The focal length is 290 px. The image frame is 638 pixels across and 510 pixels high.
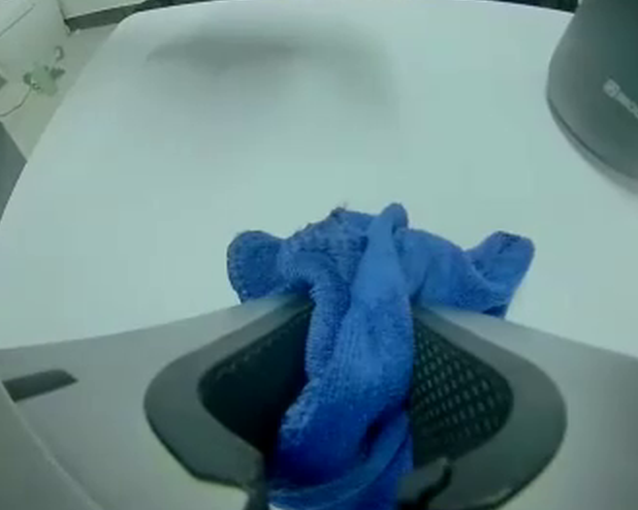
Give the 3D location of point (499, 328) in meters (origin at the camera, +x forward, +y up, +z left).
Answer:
(0.080, -0.025, -0.051)

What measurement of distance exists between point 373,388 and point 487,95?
0.582ft

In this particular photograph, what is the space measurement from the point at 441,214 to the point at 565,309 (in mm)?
73

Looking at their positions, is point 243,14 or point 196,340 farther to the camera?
point 243,14

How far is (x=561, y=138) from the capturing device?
0.135 metres

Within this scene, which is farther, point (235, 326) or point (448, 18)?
point (448, 18)

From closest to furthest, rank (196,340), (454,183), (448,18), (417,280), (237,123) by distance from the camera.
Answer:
1. (196,340)
2. (417,280)
3. (454,183)
4. (237,123)
5. (448,18)

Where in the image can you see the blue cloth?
(379, 299)

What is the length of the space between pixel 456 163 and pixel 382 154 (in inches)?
1.57

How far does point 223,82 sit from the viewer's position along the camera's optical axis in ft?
0.544

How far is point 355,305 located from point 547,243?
0.101 metres

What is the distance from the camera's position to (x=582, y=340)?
0.343 feet

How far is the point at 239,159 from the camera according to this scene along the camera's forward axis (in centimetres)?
14.6

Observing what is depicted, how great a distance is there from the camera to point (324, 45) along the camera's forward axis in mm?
172

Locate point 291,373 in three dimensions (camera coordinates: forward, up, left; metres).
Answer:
(0.103, -0.040, 0.009)

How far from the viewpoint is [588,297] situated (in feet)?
0.358

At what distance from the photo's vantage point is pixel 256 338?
0.084 meters

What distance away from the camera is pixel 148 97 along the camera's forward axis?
167mm
